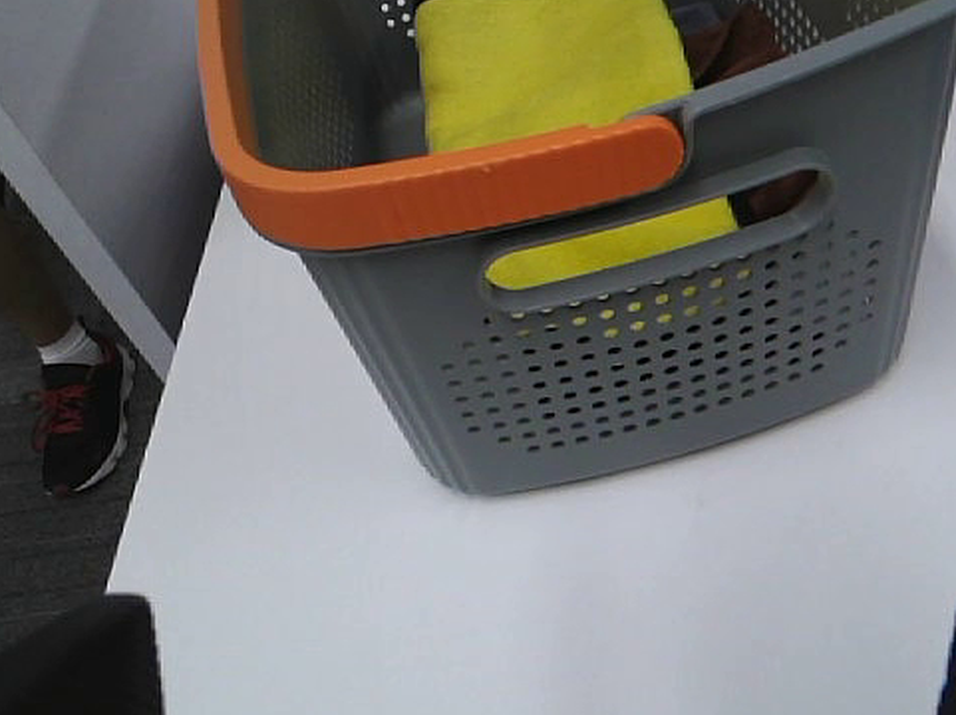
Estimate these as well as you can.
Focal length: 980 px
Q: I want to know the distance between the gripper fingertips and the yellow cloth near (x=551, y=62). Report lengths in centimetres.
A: 43.1 centimetres
